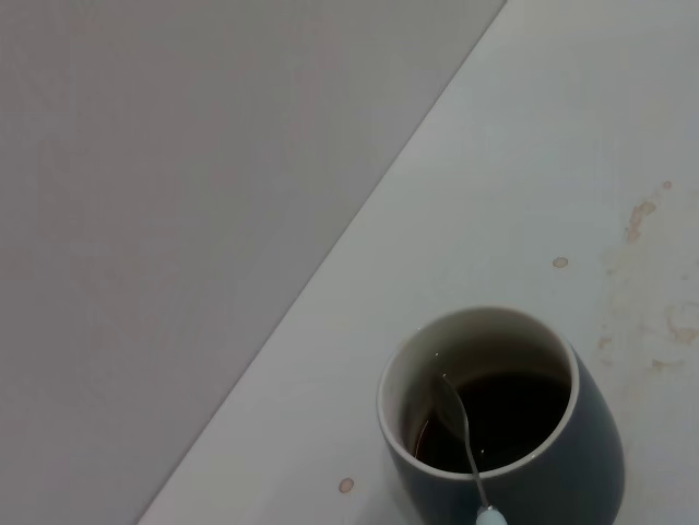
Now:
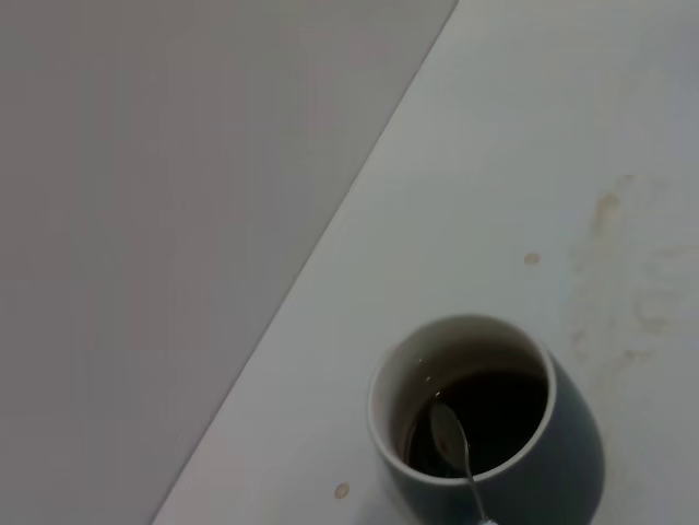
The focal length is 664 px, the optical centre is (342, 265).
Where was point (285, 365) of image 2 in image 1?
[297, 357]
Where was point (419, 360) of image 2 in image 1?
[436, 352]
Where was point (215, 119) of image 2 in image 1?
[244, 101]
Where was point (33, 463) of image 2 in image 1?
[33, 431]
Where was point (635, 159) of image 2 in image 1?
[673, 167]
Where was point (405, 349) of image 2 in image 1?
[422, 339]
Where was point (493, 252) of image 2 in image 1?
[519, 254]
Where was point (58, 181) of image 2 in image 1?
[81, 145]
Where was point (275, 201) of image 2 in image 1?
[299, 191]
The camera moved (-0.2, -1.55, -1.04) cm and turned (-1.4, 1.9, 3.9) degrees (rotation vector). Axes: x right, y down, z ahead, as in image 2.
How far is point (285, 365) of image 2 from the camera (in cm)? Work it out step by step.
Match in image 1: (297, 357)
Lens distortion: small
With the camera's turn undone = (297, 357) rotated by (1.4, -1.9, -3.9) degrees = (281, 344)
Parallax in y = 344 - 365 = -21 px
Pixels from centre = 344 - 265 = 79 px
Depth = (focal length · move down - pixels from centre · move ahead) / parallax = (664 · (-1.55) - 79 · (-1.04)) / (-21) = (-1029.2 - (-82.16)) / (-21) = -947.04 / (-21) = 45.1 cm
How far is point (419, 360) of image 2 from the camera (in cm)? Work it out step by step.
Match in image 1: (436, 352)
Lens distortion: small
With the camera's turn undone = (436, 352) rotated by (1.4, -1.9, -3.9) degrees = (419, 329)
Parallax in y = 329 - 360 = -31 px
Pixels from centre = 329 - 265 = 64 px
Depth = (focal length · move down - pixels from centre · move ahead) / parallax = (664 · (-1.55) - 64 · (-1.04)) / (-31) = (-1029.2 - (-66.56)) / (-31) = -962.64 / (-31) = 31.1 cm
